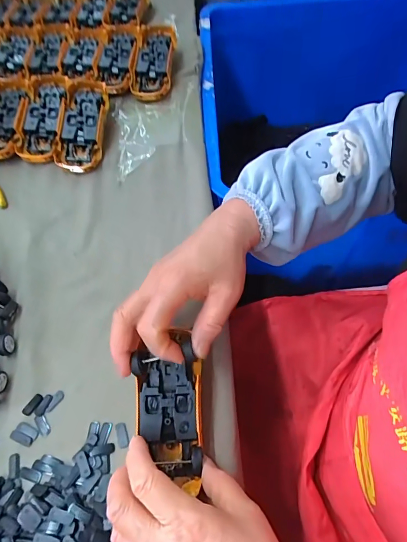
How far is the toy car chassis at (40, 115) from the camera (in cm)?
48.4
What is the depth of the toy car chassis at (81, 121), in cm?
47.3
